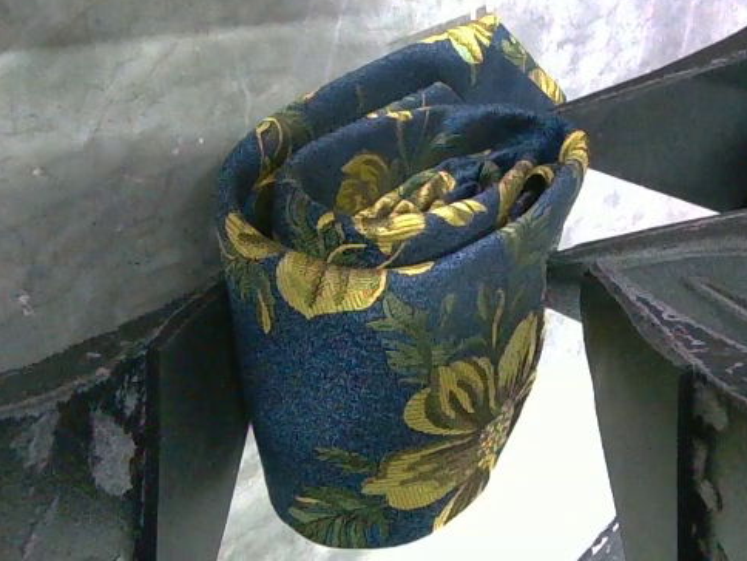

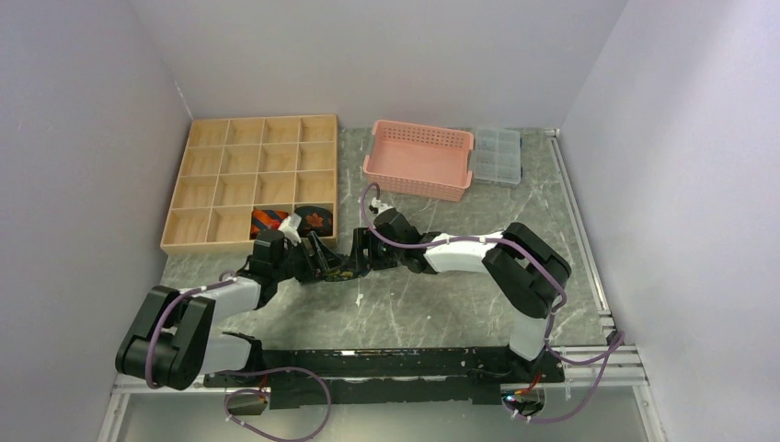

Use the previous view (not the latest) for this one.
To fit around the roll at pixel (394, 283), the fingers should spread 2.1 inches.
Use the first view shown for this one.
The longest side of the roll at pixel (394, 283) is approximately 4.0 inches.
